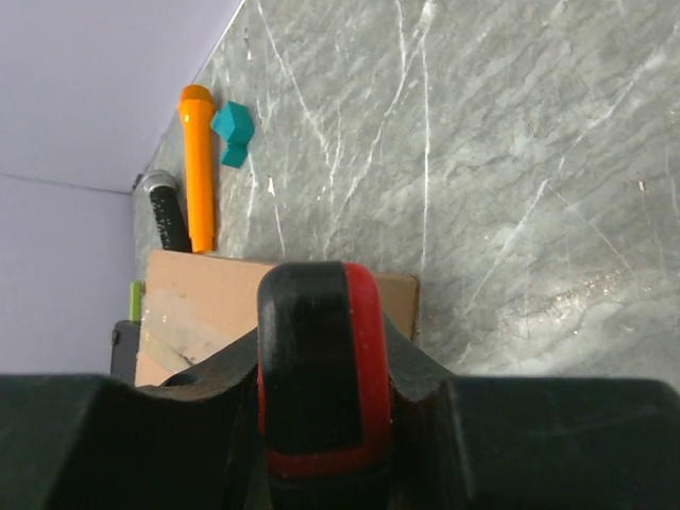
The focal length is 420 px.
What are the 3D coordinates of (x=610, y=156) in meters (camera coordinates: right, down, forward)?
(0.133, -0.049, 0.209)

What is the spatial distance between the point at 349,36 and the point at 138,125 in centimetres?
54.9

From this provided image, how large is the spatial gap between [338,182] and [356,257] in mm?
73

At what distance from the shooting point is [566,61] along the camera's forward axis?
230 mm

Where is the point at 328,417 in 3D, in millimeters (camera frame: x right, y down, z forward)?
(-3, 27, 68)

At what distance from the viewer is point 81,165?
2.699 feet

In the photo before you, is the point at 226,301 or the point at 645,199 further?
the point at 226,301

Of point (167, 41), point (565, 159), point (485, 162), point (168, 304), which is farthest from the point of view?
point (167, 41)

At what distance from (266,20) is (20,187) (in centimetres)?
63.0

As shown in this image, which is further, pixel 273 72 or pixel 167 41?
pixel 167 41

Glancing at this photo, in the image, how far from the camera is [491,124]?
26.2 centimetres

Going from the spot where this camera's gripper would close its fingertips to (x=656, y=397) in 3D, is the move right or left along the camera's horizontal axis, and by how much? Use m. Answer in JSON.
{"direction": "right", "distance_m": 0.030}

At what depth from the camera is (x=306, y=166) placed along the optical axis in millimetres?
409

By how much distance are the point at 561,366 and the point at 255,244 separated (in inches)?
13.42

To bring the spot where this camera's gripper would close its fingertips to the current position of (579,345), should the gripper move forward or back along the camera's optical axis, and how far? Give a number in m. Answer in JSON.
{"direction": "forward", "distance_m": 0.063}

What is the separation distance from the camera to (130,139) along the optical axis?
0.793 m

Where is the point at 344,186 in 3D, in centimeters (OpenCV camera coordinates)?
(-0.3, -5.7, 36.4)

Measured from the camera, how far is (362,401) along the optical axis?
0.224 feet

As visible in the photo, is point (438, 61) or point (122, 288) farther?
point (122, 288)

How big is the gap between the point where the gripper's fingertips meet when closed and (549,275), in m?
0.139

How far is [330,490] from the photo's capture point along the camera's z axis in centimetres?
6.7

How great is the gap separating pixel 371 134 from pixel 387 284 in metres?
0.134

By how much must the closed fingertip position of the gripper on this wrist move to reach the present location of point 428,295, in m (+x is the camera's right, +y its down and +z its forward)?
(0.061, 0.011, 0.137)

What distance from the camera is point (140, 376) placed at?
1.329 ft

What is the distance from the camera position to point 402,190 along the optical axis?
313 mm

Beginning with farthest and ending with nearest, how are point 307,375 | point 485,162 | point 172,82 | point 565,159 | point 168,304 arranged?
point 172,82, point 168,304, point 485,162, point 565,159, point 307,375

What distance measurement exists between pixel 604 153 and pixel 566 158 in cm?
1.8
